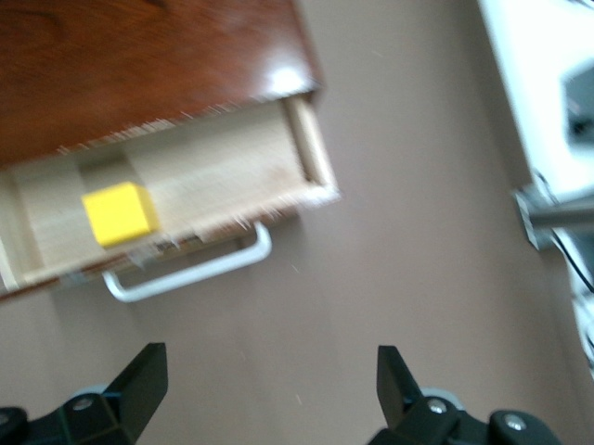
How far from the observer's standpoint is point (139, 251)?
33.0cm

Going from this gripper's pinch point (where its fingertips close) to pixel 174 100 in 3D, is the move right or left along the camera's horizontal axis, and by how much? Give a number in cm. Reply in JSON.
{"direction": "left", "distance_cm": 9.6}

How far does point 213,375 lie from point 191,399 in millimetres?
44

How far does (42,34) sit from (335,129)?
36.6 centimetres

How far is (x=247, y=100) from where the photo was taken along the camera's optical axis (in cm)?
31.5

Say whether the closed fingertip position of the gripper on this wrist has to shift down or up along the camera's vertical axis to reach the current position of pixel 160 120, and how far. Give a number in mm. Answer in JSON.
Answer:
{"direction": "up", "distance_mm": 149}

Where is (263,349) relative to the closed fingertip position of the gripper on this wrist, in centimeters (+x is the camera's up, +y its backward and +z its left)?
(-12.2, -35.3, 4.1)

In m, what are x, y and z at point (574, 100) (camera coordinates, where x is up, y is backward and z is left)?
(0.196, -0.563, -0.435)

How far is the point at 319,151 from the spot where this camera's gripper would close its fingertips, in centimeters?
24.2

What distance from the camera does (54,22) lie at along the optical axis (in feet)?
0.99

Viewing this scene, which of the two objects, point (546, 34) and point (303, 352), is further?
point (546, 34)

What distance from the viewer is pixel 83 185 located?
378 mm

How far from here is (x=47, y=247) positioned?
372mm

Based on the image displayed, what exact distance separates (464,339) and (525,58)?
45.0 centimetres

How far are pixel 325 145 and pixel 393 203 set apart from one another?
13.7 centimetres

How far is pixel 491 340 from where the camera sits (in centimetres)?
55.8

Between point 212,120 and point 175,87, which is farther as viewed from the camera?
point 212,120

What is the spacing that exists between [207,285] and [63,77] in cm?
30.7

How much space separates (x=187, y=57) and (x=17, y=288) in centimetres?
26.2

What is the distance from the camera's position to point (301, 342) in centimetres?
52.4

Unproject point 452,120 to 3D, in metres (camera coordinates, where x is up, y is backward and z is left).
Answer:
(0.166, -0.569, -0.244)

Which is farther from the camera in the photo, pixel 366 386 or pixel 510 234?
pixel 510 234

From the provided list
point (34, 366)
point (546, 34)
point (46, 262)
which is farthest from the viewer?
point (546, 34)

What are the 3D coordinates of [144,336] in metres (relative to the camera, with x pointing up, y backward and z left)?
(-0.158, -0.499, 0.217)

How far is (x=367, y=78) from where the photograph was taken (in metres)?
0.56

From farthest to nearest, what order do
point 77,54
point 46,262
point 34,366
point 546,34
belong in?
point 546,34
point 34,366
point 46,262
point 77,54

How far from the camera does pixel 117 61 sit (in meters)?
0.30
